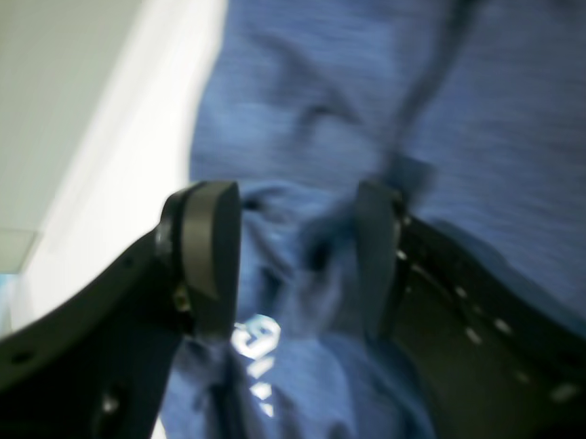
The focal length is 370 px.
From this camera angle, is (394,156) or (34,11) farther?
(34,11)

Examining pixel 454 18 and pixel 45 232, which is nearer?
pixel 454 18

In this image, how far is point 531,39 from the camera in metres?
0.161

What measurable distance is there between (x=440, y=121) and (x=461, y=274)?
5.24 inches

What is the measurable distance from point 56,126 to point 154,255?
442 millimetres

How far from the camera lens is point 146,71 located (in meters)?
0.395

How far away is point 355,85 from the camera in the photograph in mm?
214

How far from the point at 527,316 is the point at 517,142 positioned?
0.125m

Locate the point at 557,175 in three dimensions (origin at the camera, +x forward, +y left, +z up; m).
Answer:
(0.147, -0.109, 0.018)

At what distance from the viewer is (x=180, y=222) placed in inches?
3.39

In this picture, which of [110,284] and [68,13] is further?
[68,13]

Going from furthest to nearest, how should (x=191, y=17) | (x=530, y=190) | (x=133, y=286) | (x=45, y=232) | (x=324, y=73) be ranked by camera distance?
(x=45, y=232)
(x=191, y=17)
(x=324, y=73)
(x=530, y=190)
(x=133, y=286)

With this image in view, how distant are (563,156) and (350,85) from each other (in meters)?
0.116

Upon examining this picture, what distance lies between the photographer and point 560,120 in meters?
0.149

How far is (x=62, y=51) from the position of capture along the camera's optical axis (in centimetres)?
39.2

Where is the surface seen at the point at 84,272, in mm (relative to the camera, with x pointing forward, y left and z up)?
(434, 235, -60)

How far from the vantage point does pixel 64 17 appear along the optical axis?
1.230 feet

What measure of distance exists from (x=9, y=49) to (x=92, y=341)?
435 millimetres

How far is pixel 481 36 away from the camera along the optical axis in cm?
17.5

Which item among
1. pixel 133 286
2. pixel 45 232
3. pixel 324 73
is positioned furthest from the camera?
pixel 45 232

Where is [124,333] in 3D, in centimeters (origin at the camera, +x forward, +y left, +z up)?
(7.0, 3.1, -2.1)

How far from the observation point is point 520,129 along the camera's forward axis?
158mm

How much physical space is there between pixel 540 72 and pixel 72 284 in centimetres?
49.1
